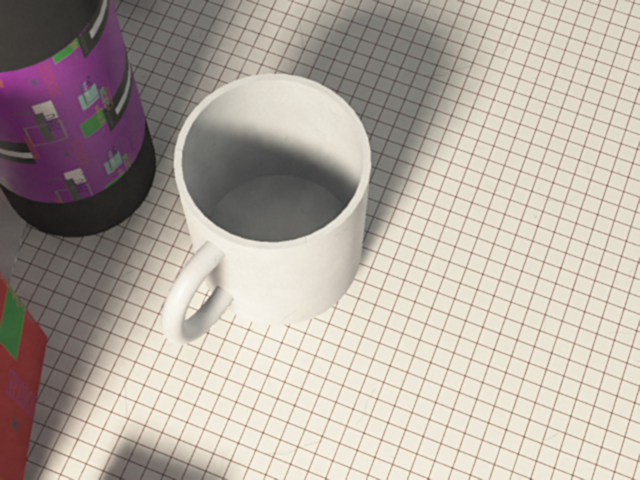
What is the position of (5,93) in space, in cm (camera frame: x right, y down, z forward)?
(-11.6, -5.4, 40.4)

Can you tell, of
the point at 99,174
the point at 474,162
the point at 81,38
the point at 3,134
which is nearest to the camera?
the point at 81,38

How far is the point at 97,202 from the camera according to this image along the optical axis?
50.2 centimetres

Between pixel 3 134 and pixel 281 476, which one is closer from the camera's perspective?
pixel 3 134

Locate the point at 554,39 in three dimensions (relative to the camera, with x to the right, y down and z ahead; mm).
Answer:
(123, -105, 577)

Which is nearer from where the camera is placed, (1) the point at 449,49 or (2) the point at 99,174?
(2) the point at 99,174

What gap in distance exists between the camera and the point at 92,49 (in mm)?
412

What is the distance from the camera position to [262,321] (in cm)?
51.2

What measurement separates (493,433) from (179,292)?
0.527 ft

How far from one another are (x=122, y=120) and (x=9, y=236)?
0.103 metres

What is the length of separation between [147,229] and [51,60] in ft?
0.495

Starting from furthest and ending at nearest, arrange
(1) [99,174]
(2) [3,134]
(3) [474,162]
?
(3) [474,162] > (1) [99,174] > (2) [3,134]

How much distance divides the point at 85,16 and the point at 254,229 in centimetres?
16.3

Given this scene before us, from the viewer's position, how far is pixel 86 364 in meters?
0.507

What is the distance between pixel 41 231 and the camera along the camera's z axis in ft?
1.748

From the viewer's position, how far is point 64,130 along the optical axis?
0.438 meters

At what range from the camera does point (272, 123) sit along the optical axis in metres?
0.493

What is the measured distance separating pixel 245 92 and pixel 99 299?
129 mm

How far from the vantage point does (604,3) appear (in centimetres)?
58.6

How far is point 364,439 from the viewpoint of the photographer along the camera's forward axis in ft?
1.622

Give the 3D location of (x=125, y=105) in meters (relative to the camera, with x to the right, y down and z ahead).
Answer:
(-0.082, -0.057, 0.465)

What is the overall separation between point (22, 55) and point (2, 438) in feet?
0.529

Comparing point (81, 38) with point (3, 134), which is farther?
point (3, 134)
